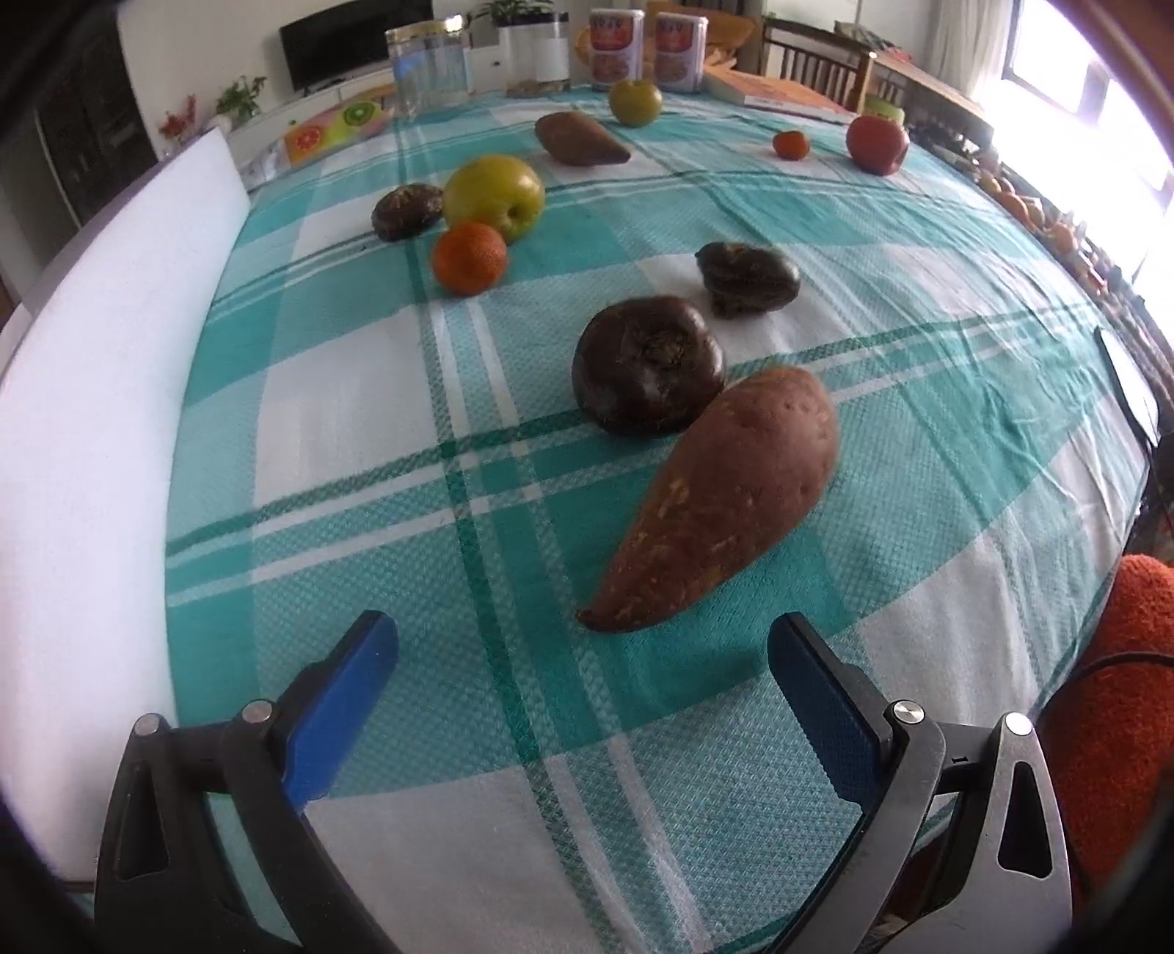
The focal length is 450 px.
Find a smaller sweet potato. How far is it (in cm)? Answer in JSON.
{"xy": [572, 137], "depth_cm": 23.1}
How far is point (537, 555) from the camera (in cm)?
12.4
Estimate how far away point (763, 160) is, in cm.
27.5
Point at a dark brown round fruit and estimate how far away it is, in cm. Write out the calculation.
Location: (650, 365)
Endpoints: (572, 370), (724, 361)
Size in pixels = √((724 − 572)² + (370 − 361)²) = 152 px
Real size ≈ 4.7 cm
Depth = focal length × real size ÷ size in pixels = 450 × 4.7 ÷ 152 = 13.9 cm
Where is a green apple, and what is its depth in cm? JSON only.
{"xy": [495, 190], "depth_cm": 16.9}
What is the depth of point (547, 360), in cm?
16.0
